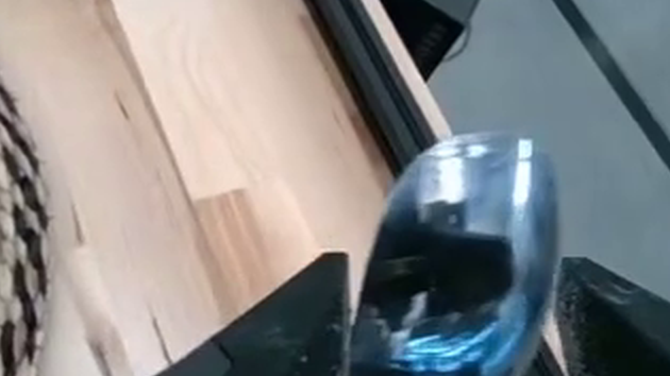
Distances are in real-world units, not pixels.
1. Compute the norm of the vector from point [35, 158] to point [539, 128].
139.6 cm.
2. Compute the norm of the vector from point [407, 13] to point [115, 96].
54.8 cm.
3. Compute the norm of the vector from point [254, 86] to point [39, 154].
10.0 cm.
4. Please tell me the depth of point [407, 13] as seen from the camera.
79.9 cm.
